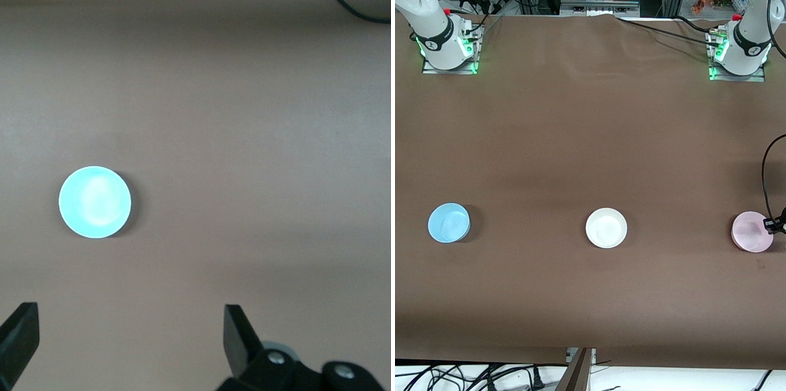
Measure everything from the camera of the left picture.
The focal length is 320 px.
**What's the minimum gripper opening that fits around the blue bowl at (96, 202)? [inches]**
Probably around 4.9 in.

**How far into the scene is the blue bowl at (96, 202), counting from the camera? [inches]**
That's 21.8 in.

